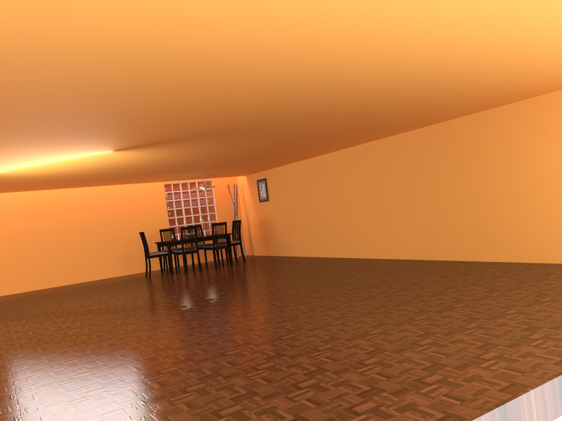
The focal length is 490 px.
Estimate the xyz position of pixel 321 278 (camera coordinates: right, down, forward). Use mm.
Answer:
(491, 821, 5848)

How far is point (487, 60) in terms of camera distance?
331cm

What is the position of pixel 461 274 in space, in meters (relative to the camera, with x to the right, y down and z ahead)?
(1.84, 0.66, 4.95)

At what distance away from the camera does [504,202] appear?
538 centimetres

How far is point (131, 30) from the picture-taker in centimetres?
211

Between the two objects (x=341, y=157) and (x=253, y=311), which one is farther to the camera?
(x=341, y=157)

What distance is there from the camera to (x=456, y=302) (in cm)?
374

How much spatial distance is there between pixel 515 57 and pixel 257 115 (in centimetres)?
205

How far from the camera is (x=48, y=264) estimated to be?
28.5ft

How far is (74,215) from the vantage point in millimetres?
8971

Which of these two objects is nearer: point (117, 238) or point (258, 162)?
point (258, 162)

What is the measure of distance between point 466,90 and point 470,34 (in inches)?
63.8

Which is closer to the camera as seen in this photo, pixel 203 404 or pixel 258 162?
pixel 203 404

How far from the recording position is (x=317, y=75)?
3.20 metres

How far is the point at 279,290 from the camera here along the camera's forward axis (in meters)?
5.36

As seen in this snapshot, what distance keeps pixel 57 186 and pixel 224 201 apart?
11.7 ft

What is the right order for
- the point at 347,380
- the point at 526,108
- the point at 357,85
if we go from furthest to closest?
the point at 526,108 → the point at 357,85 → the point at 347,380

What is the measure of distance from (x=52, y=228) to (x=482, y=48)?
7964 millimetres

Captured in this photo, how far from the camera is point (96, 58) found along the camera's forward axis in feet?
7.87

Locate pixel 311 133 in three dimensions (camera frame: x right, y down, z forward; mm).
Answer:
(351, -889, 5610)

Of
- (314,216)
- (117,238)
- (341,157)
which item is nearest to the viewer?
(341,157)

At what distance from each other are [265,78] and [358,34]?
0.79 meters

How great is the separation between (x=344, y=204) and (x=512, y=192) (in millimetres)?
2849
